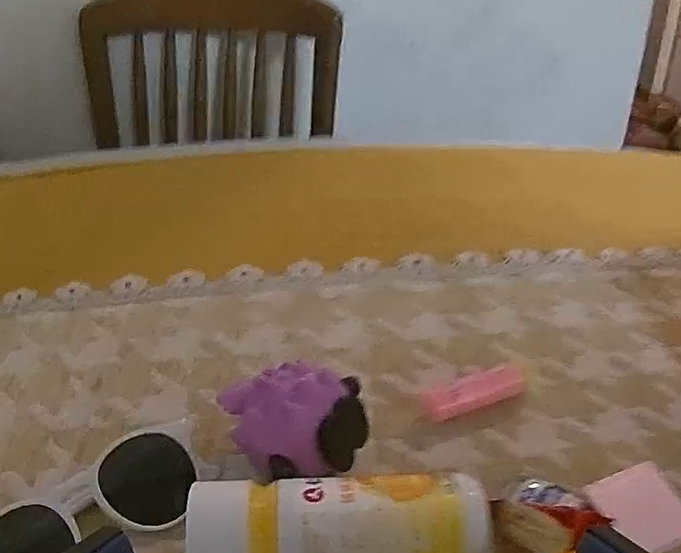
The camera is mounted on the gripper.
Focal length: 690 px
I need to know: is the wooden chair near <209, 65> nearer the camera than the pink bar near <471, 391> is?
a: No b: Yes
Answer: a
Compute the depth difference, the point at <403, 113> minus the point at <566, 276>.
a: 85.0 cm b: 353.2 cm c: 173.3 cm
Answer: a
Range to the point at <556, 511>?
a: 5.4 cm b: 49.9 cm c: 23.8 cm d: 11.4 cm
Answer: c
